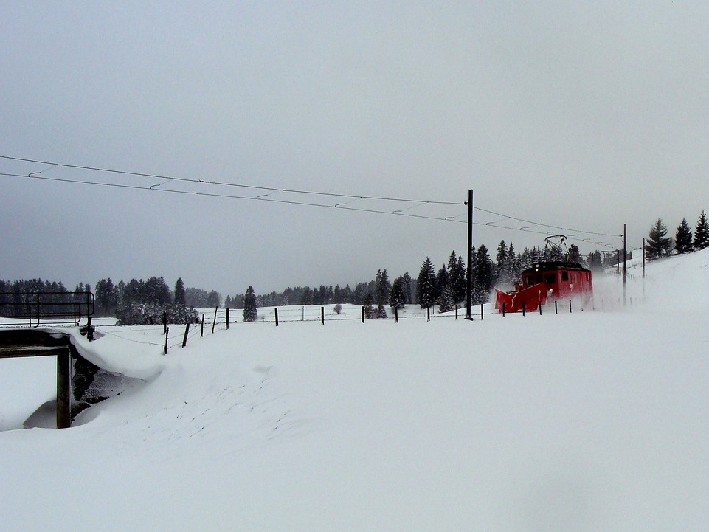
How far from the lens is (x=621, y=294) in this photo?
5101cm

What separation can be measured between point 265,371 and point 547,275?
27.3 meters

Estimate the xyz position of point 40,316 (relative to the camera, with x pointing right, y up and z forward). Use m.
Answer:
(-11.91, -1.93, 16.59)

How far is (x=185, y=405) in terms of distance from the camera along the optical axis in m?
13.3

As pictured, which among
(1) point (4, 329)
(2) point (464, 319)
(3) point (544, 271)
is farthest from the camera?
(3) point (544, 271)

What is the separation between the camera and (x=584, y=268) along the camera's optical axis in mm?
39007

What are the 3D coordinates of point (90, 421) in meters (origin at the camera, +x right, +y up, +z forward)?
(-9.08, -5.35, 15.05)

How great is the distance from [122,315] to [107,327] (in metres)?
63.7

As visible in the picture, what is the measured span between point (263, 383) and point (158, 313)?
70.9 metres

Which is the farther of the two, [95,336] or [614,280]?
[614,280]

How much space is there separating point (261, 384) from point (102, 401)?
9.52 m

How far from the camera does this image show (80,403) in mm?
18124

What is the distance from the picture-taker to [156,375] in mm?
15933

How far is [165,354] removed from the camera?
16.8 metres

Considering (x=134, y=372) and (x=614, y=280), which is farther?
(x=614, y=280)

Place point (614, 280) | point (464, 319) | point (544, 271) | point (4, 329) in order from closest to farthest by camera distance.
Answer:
1. point (4, 329)
2. point (464, 319)
3. point (544, 271)
4. point (614, 280)

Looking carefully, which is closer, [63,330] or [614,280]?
[63,330]

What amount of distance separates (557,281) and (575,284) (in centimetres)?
335

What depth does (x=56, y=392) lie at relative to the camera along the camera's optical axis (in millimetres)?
18424

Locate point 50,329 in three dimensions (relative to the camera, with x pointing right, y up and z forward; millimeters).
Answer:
(-11580, -2419, 16687)

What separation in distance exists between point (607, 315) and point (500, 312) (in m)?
7.88

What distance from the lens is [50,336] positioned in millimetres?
16656

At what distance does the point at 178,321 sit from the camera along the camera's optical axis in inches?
2833
